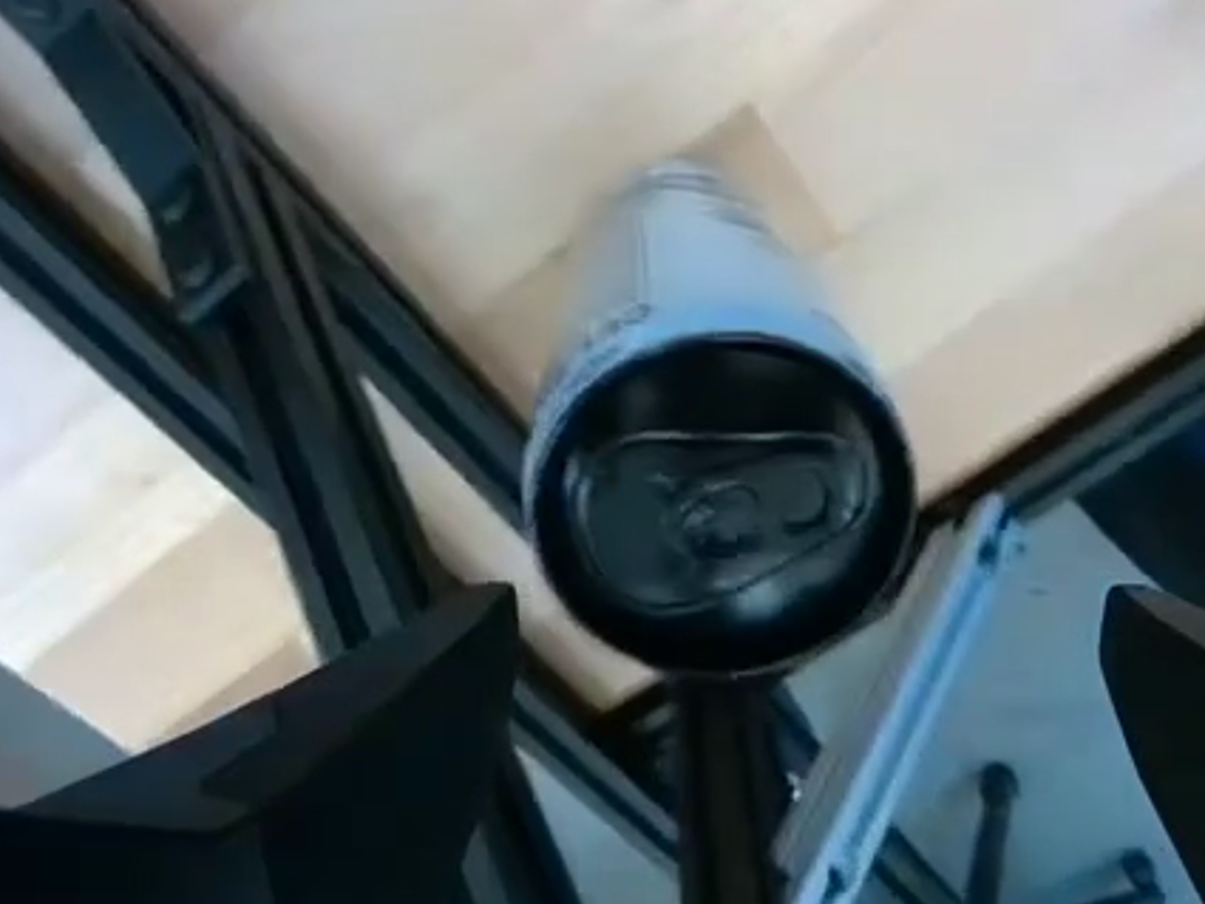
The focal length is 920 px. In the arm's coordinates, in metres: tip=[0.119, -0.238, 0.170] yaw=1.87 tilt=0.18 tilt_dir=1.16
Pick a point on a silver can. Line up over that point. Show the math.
Silver can: pixel (713, 480)
Where the gripper would land: (766, 505)
Offset right in the image ≈ -0.008 m
Offset up in the image ≈ 0.005 m
Image right, in the arm's axes = (cos(yaw), sin(yaw)) = (cos(1.87), sin(1.87)) = (-0.295, 0.956)
Image up, in the arm's axes = (-sin(yaw), cos(yaw)) = (-0.956, -0.295)
Move = offset right × image right + offset up × image up = -0.008 × (-0.295, 0.956) + 0.005 × (-0.956, -0.295) = (-0.002, -0.009) m
Target = tip + move = (0.119, -0.238) + (-0.002, -0.009) = (0.117, -0.247) m
Distance to move = √((-0.002)² + (-0.009)²) = 0.009 m
Lined up to begin with (within 0.02 m)? 0.009 < 0.02, so yes
